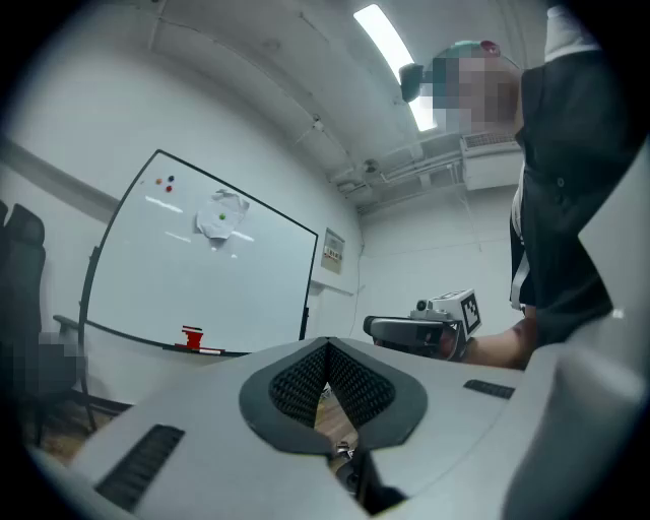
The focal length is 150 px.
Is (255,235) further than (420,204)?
No

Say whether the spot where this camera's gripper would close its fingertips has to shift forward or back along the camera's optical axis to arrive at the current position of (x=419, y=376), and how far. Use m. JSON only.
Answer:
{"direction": "back", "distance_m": 0.056}

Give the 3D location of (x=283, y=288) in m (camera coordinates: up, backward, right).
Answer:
(-0.178, -0.959, -0.268)

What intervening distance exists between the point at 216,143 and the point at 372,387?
1.801 metres

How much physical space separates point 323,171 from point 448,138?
1.940 m

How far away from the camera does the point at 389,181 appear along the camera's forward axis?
2087 mm

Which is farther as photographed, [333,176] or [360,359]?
[333,176]

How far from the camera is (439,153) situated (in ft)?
5.549

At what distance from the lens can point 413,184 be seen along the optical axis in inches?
87.34

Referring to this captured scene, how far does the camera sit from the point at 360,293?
7.772 ft

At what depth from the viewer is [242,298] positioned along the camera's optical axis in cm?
76.1

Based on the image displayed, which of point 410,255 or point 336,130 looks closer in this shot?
point 336,130

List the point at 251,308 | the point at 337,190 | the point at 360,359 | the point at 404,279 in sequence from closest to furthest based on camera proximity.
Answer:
the point at 360,359
the point at 251,308
the point at 404,279
the point at 337,190

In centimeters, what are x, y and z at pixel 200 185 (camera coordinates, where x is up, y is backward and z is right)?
(41.2, -64.3, -67.4)

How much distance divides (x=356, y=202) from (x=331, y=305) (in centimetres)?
185.8

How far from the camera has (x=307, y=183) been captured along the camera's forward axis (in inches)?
73.54

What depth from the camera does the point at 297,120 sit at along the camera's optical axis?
56.58 inches

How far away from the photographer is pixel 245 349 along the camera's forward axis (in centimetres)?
72.1

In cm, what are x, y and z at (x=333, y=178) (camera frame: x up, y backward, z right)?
(127.0, -216.9, 12.2)

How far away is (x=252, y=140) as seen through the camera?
1.300m

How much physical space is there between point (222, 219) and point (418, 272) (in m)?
2.295

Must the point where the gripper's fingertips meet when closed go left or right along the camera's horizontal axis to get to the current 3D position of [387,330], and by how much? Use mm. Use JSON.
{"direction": "right", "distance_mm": 66}

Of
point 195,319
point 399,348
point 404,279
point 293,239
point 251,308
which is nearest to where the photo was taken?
point 399,348

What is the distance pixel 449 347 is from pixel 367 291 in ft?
7.333

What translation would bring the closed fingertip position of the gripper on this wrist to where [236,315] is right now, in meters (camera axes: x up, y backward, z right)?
(-0.233, -0.614, -0.482)

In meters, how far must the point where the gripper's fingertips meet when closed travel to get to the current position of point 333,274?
1.950

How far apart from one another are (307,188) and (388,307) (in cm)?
197.6
